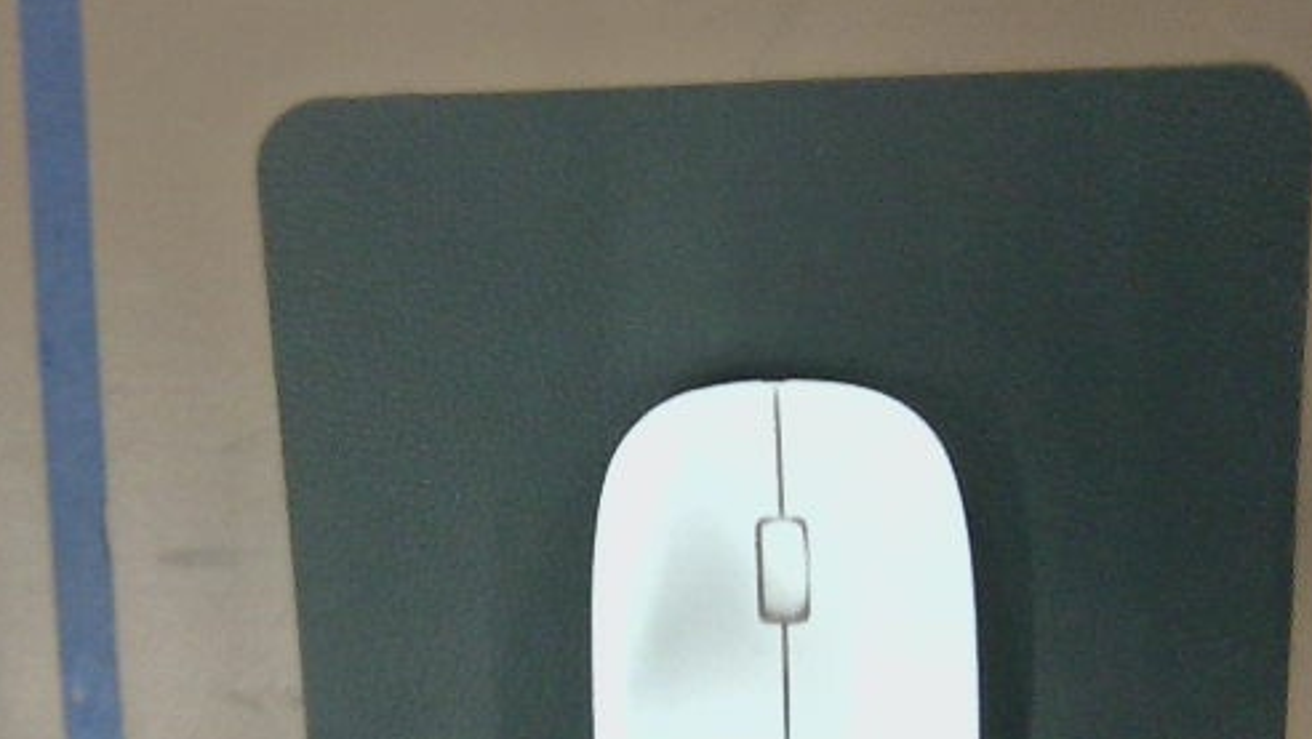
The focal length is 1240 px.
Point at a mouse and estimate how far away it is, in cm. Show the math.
Location: (785, 604)
Opposite edges: (593, 720), (977, 720)
Size in pixels = 977 - 593 = 384 px
Physical size: about 5.7 cm
Distance from the camera = focal length * physical size / size in pixels = 1240 * 5.7 / 384 = 18.4 cm
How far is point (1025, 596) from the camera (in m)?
0.201
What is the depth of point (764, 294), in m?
0.195
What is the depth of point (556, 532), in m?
0.201
